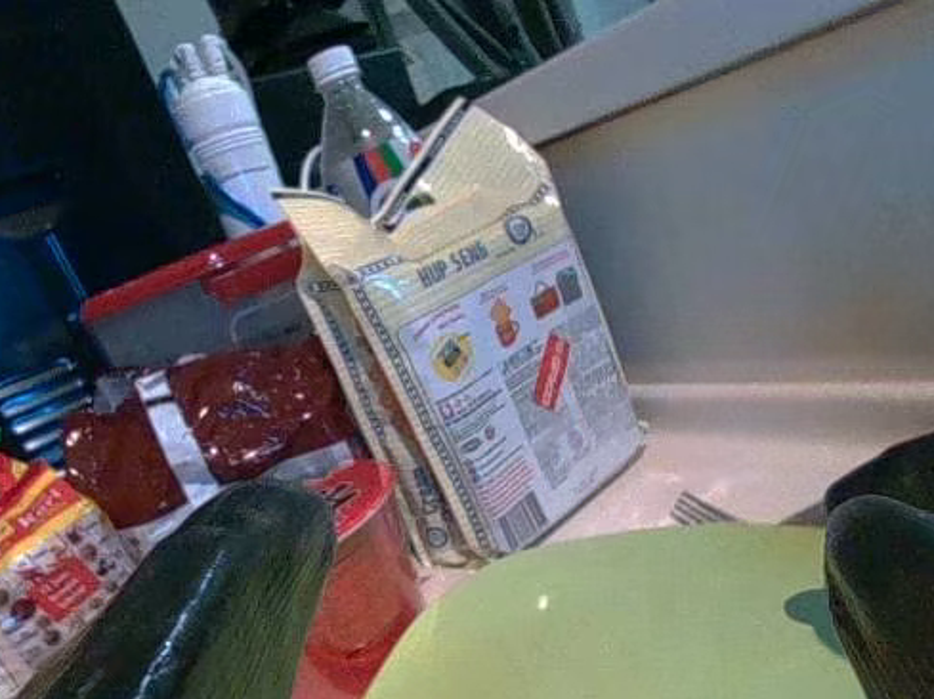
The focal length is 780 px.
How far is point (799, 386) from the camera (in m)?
0.424
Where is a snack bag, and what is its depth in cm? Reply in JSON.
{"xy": [474, 306], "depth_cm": 40.5}
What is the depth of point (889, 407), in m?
0.382
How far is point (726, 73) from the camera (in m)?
0.358
